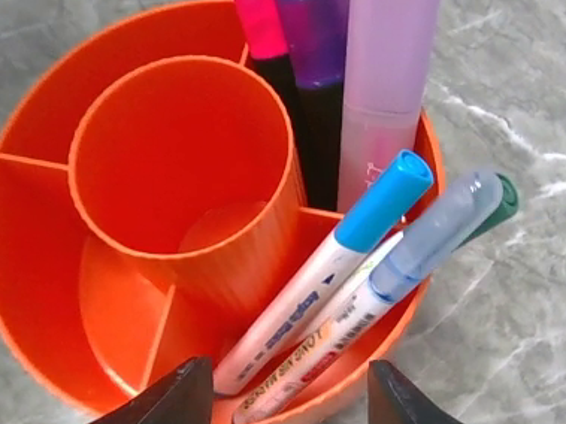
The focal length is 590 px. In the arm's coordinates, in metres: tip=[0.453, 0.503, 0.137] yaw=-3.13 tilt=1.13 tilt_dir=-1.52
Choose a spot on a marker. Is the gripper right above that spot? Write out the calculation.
Marker: pixel (400, 187)
Going straight down, the gripper lands at: (304, 389)
Offset right in the image ≈ 0.031 m
Offset up in the image ≈ 0.049 m
Image right, in the arm's axes = (cos(yaw), sin(yaw)) = (cos(-3.13), sin(-3.13)) = (-1.000, -0.012)
Image up, in the arm's axes = (-sin(yaw), cos(yaw)) = (0.012, -1.000)
Move = offset right × image right + offset up × image up = 0.031 × (-1.000, -0.012) + 0.049 × (0.012, -1.000) = (-0.030, -0.049) m
Target = tip + move = (0.453, 0.503) + (-0.030, -0.049) = (0.423, 0.454) m
Length of the move = √((-0.030)² + (-0.049)²) = 0.057 m
Lined up (within 0.02 m)? 0.057 ≥ 0.02, so no
